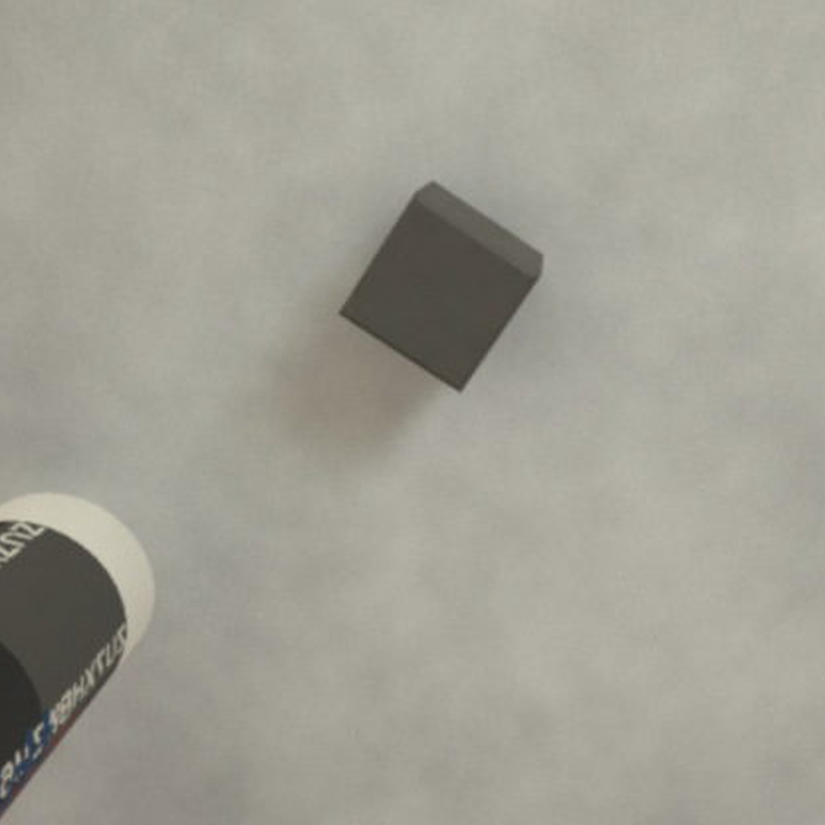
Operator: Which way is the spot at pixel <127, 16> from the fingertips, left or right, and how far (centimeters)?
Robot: Best guess: 6.6 centimeters to the left.
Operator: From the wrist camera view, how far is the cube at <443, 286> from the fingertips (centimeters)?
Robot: Around 8.7 centimeters, I'd say.
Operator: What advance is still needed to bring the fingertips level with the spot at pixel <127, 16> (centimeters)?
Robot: Approx. 10.4 centimeters.
